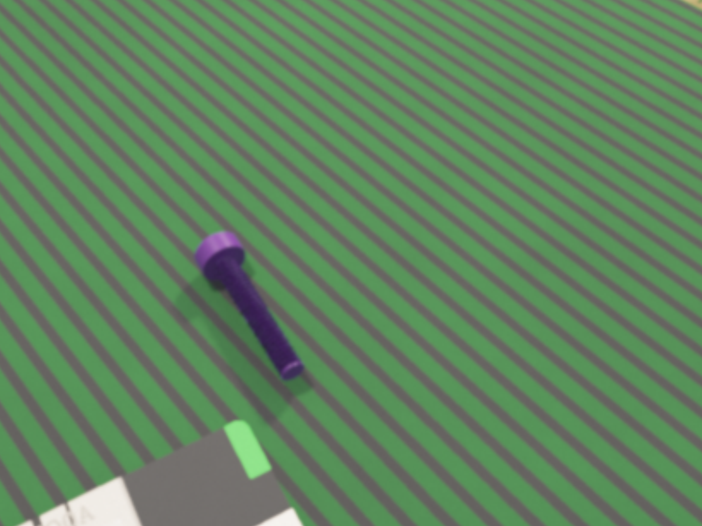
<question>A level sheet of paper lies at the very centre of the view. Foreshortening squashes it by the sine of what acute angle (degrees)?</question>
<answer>53</answer>
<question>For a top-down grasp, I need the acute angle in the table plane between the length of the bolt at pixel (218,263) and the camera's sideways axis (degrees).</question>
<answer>59</answer>
